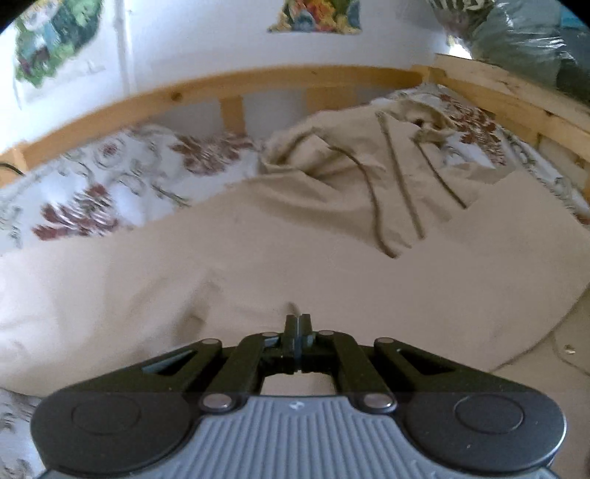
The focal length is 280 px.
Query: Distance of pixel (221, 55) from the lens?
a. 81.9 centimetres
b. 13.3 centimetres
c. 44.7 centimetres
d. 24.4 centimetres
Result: c.
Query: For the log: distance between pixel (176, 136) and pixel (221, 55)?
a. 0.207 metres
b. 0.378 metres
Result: a.
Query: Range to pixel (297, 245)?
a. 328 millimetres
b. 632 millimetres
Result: a.
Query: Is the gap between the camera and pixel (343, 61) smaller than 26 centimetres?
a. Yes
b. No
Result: b.
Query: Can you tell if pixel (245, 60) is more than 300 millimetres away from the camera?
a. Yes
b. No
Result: a.
